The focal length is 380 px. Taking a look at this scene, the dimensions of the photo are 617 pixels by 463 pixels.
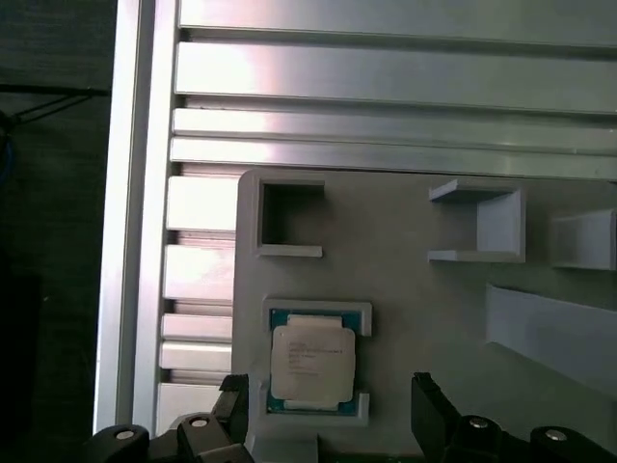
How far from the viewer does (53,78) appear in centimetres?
111.0

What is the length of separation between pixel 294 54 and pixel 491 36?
0.117m

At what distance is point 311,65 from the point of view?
224mm

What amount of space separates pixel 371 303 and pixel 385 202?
57 mm

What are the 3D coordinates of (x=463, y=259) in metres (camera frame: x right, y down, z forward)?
(0.072, 0.011, 0.175)

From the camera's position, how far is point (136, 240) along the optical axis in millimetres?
224

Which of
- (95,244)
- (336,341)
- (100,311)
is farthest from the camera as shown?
(95,244)

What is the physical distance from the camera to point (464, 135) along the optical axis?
0.223m

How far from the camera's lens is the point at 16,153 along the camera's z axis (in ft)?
3.574

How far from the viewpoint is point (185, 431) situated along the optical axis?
10.3 centimetres

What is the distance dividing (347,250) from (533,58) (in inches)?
6.27

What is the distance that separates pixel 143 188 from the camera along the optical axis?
8.84 inches

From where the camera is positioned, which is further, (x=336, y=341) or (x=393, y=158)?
(x=393, y=158)

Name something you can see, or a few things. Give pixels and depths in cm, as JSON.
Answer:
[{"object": "cpu", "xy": [310, 362], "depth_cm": 19.6}]

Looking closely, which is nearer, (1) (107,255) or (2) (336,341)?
(2) (336,341)

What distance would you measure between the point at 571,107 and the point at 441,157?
0.083m

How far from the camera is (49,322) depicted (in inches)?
41.87

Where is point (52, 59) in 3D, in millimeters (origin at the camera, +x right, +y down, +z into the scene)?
(-748, -518, 1113)
